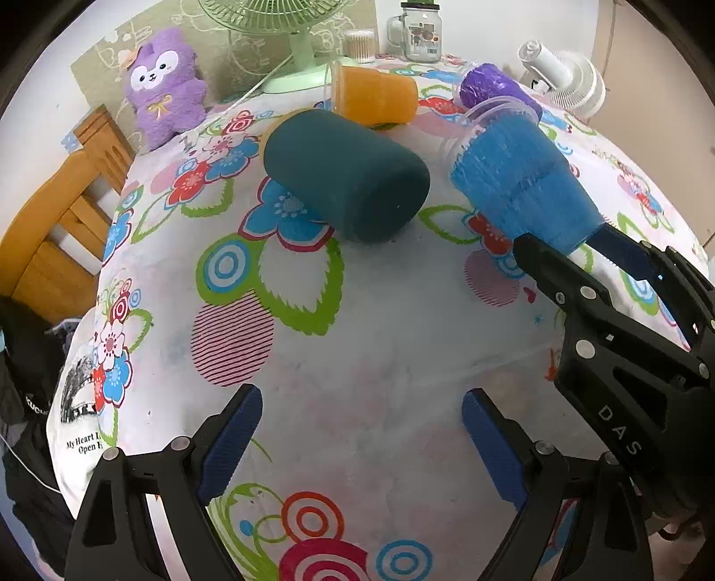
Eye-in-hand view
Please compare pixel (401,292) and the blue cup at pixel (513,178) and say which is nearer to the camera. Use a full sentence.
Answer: The nearer to the camera, of pixel (401,292) and the blue cup at pixel (513,178), is the blue cup at pixel (513,178).
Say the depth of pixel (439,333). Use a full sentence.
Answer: In this image, the depth of pixel (439,333) is roughly 0.135 meters.
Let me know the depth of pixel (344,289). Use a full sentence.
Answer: Seen from the camera, pixel (344,289) lies at a depth of 0.151 meters.
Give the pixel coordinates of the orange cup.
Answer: (375,96)
